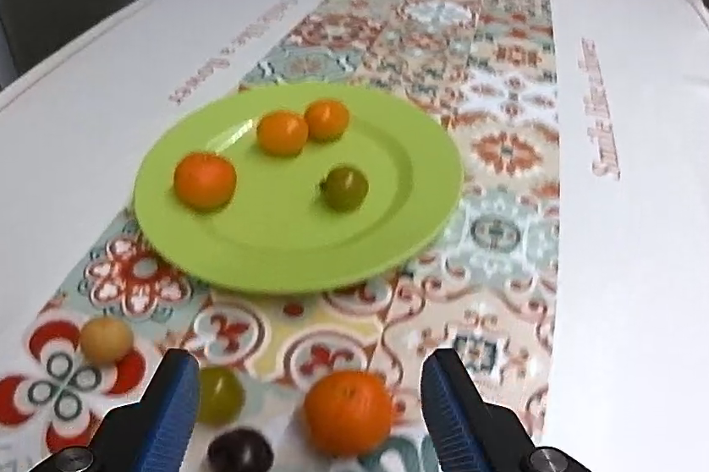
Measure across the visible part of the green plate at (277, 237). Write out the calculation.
Physical size ~ 21.4 cm
Opposite edges: (134, 188), (460, 188)
Size in pixels = 460 - 134 = 326 px
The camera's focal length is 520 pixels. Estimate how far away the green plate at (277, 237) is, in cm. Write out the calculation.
Distance from the camera = focal length * physical size / size in pixels = 520 * 21.4 / 326 = 34.1 cm
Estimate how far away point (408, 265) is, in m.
0.30
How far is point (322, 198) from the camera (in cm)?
34.2
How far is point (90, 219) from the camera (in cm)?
35.2
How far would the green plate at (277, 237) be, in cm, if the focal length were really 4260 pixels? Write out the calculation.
Distance from the camera = focal length * physical size / size in pixels = 4260 * 21.4 / 326 = 279.6 cm
